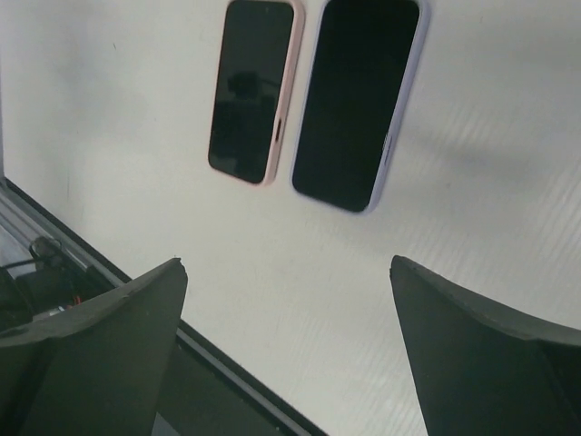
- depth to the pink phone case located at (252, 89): 0.295 m
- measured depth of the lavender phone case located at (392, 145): 0.251 m
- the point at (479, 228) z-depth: 0.234 m
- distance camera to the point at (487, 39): 0.212 m
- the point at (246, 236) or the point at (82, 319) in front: The point at (82, 319)
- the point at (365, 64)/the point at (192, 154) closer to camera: The point at (365, 64)
